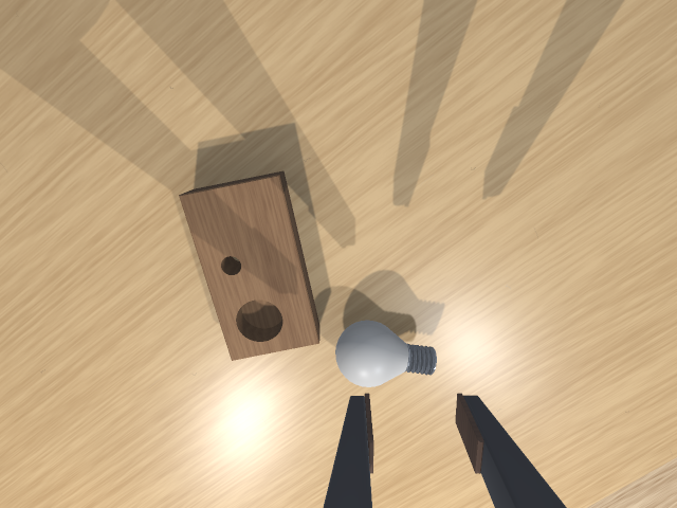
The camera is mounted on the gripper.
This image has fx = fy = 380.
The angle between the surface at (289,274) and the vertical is 90 deg.
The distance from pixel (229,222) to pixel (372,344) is 0.08 m.
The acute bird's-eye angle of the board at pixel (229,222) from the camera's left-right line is 79 deg.
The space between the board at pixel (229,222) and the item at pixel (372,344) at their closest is 0.01 m.
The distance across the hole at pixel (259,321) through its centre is 0.02 m.
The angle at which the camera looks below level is 73 deg.
